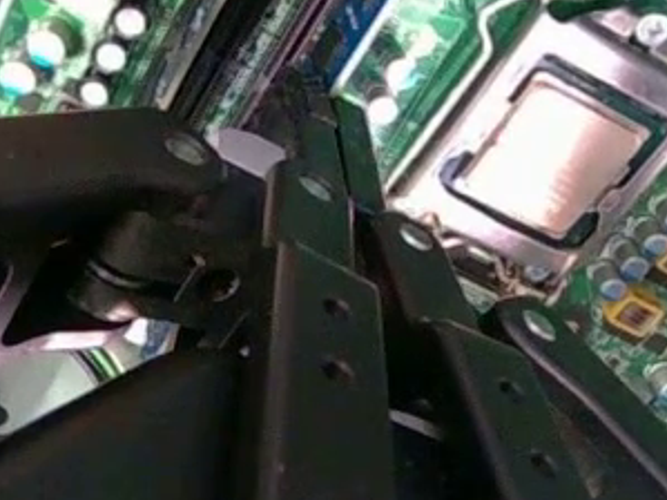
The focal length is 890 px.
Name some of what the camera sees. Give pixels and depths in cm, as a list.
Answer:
- processor socket (558, 152): 19.7 cm

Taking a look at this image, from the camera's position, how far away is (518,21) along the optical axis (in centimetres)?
18.4

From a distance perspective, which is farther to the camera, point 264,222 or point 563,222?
point 563,222

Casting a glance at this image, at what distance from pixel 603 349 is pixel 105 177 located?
171mm

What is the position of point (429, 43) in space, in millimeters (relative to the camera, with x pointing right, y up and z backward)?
(20, 44, -187)

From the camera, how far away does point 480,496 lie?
8.7 centimetres

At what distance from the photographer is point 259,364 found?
8.7 cm

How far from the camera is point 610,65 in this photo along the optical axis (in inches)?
7.36

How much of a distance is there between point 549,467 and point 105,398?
0.044m

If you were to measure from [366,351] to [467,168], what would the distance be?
0.371 ft

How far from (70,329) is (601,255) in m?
0.143

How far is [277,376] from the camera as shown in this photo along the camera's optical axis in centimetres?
8.3

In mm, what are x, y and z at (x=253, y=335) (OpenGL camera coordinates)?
(-8, -9, -92)

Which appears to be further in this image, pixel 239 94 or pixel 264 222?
pixel 239 94

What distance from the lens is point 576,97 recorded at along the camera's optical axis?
0.191 m

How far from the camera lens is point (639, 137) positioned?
0.197 m

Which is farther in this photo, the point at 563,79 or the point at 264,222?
the point at 563,79

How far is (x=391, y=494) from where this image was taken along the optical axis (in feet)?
0.252
